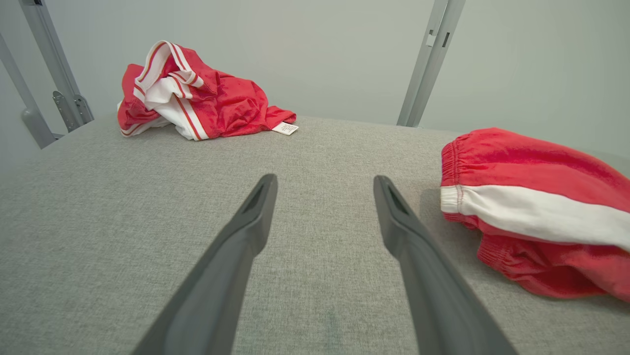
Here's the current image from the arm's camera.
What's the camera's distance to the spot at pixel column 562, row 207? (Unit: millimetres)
157 millimetres
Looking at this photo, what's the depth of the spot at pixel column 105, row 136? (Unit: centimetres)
30.9 centimetres
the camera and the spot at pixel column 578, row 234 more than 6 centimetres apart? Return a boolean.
true
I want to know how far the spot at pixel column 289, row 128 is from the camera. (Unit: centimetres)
35.2 centimetres
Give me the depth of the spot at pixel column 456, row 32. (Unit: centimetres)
60.0 centimetres
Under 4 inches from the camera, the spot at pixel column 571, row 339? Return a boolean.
false
